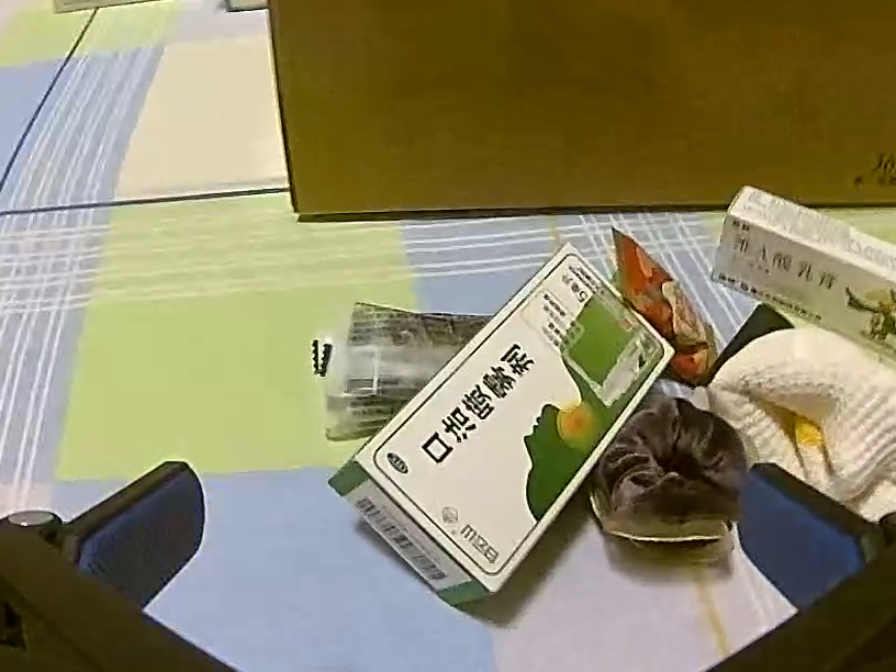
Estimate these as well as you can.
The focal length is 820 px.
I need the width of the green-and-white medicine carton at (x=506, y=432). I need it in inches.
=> About 2.2 inches across.
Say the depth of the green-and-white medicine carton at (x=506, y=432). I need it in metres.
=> It's about 0.245 metres away.
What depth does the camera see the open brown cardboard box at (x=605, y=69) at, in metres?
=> 0.342 metres from the camera.
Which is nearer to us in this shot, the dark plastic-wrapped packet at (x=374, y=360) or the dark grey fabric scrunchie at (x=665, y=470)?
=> The dark grey fabric scrunchie, I think.
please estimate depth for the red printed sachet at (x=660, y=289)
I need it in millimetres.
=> 303 millimetres from the camera.
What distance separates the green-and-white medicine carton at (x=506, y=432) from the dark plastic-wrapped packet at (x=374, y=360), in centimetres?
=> About 6.7 centimetres, straight-line.
